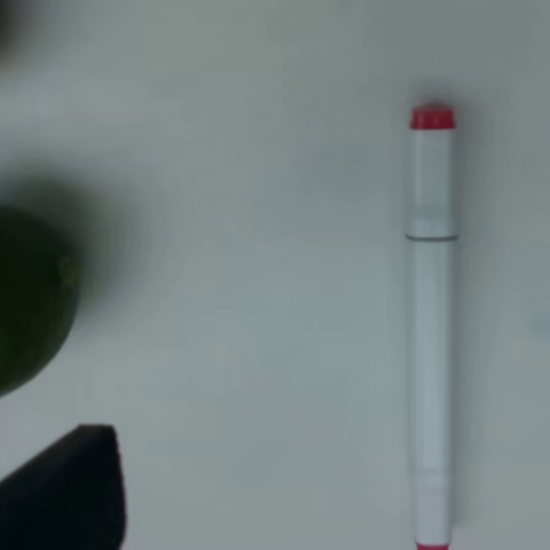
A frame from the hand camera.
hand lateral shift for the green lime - Left: 4 inches.
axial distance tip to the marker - 4 inches.
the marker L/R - Right.
